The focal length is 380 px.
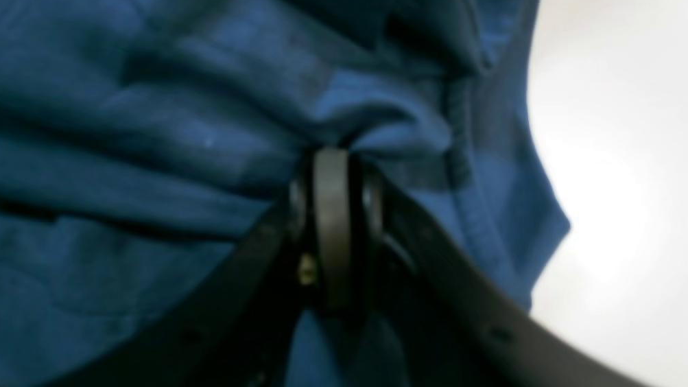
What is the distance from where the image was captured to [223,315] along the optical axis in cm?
6.2

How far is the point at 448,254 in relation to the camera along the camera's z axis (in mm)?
76

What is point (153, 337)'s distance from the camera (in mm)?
57

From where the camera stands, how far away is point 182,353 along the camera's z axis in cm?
5.4

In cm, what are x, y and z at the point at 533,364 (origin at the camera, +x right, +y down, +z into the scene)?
(2.7, 2.4, 5.2)

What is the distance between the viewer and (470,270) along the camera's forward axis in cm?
7.1

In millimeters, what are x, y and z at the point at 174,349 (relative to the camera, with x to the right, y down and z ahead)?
(-25, 23, 55)

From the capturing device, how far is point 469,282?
0.068 metres

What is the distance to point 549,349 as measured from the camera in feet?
0.180

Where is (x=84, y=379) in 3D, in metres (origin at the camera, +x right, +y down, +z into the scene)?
(-0.035, 0.025, 0.050)

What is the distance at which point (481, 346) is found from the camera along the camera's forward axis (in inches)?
2.20

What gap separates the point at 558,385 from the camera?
0.049 metres
